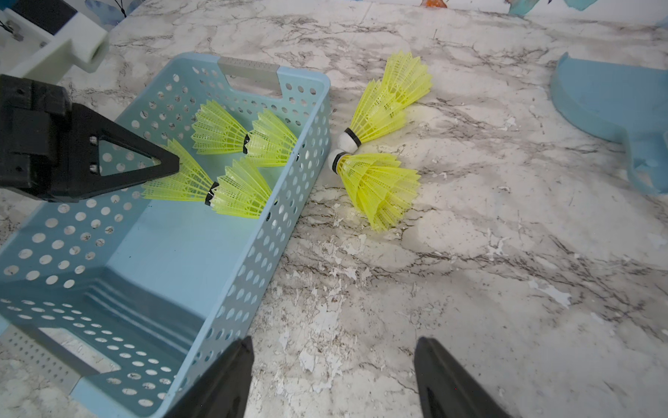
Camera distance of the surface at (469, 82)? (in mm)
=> 344 millimetres, roughly.
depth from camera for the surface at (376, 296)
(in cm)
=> The depth is 23.7 centimetres.
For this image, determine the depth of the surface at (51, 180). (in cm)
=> 15.6 centimetres.
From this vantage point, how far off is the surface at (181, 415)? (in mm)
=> I'd say 60 millimetres.
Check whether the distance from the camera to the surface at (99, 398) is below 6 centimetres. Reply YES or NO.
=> NO
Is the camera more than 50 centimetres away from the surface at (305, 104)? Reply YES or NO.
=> NO
